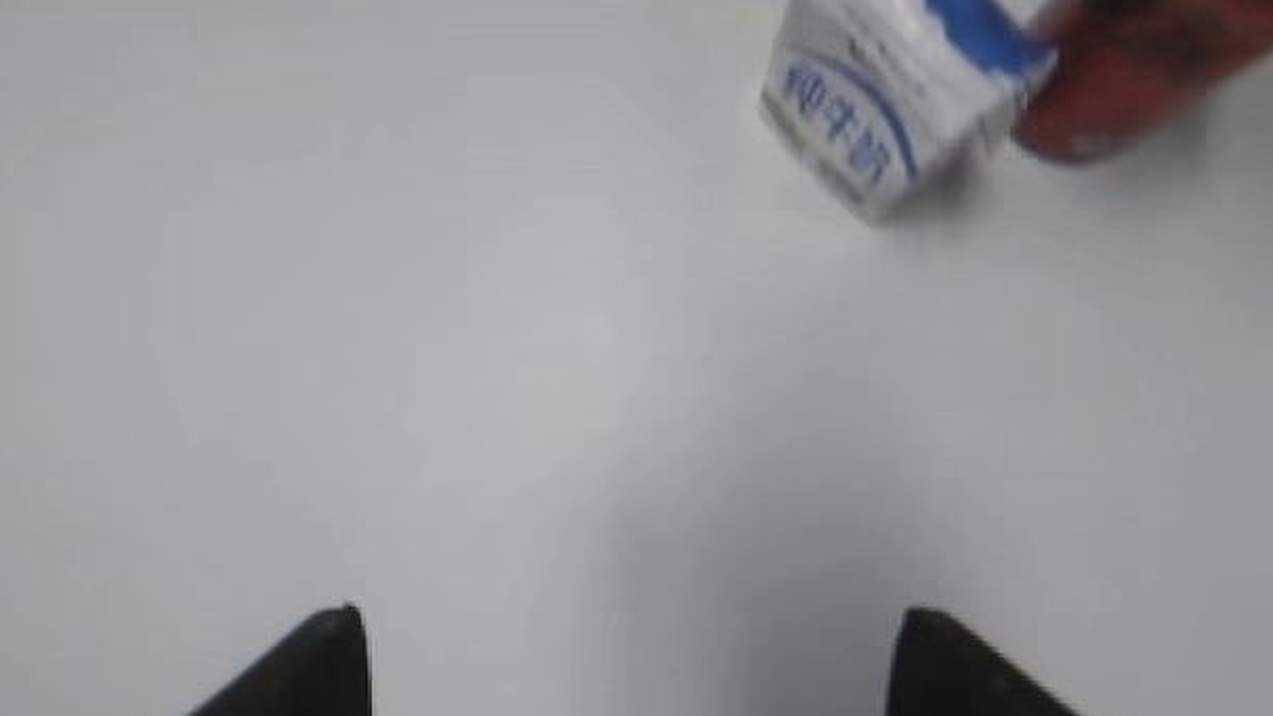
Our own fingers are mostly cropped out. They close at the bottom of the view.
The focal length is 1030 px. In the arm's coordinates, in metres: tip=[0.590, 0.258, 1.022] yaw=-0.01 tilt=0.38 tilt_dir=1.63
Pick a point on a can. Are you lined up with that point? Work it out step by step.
Can: pixel (1158, 19)
Where the gripper would land: (633, 521)
Offset right in the picture ≈ 0.132 m
Offset up in the picture ≈ 0.136 m
Picture right, in the arm's axes = (cos(yaw), sin(yaw)) = (cos(-0.01), sin(-0.01)) = (1.000, -0.010)
Picture up, in the arm's axes = (-sin(yaw), cos(yaw)) = (0.010, 1.000)
Move = offset right · picture right + offset up · picture up = 0.132 · (1.000, -0.010) + 0.136 · (0.010, 1.000) = (0.133, 0.135) m
Goal = tip + move = (0.590, 0.258) + (0.133, 0.135) = (0.723, 0.393) m
Distance to move = √(0.133² + 0.135²) = 0.190 m
Lined up (within 0.02 m)? 0.190 ≥ 0.02, so no
